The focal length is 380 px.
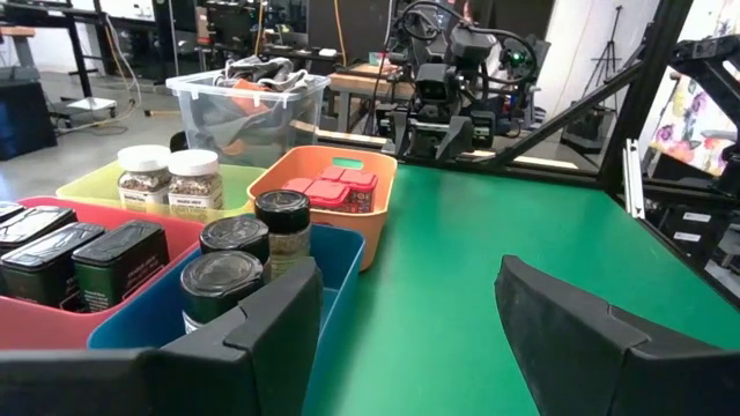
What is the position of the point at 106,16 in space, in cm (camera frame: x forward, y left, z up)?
(419.0, 301.4, 220.9)

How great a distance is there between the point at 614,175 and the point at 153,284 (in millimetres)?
840

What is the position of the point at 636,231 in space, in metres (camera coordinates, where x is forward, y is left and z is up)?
(0.563, -0.399, -0.030)

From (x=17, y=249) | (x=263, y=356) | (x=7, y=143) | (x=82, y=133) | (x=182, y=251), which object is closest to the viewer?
(x=263, y=356)

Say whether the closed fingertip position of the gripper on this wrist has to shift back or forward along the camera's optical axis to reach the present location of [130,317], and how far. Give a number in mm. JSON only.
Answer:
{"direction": "forward", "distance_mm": 123}

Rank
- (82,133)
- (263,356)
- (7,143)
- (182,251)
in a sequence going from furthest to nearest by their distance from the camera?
1. (82,133)
2. (7,143)
3. (182,251)
4. (263,356)

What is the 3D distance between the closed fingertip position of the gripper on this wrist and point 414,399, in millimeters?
199

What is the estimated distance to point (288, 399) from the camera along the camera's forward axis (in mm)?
77

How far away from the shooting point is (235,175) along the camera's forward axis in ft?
1.600

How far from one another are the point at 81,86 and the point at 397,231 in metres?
5.475

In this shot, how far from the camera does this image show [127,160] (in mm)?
358

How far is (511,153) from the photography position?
80.4cm

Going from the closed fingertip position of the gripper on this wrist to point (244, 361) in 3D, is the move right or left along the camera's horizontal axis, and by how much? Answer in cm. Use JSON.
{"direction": "left", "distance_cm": 3.0}

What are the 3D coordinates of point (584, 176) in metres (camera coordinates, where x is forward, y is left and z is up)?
(0.787, -0.446, 0.075)

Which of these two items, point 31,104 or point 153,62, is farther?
point 153,62

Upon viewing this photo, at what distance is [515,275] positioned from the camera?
93 millimetres

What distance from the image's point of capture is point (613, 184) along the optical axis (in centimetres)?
77.4

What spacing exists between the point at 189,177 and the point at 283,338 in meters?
0.340

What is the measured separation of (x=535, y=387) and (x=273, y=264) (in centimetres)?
24.6

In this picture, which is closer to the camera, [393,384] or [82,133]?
[393,384]

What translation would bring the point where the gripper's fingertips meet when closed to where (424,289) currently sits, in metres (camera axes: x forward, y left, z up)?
(0.269, -0.042, -0.059)

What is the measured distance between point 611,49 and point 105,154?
527.6cm

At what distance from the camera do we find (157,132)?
386.9cm

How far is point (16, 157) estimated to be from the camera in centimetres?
311.1

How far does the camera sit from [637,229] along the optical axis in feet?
1.865

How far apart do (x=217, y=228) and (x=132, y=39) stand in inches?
218.79

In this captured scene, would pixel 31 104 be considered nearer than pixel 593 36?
Yes
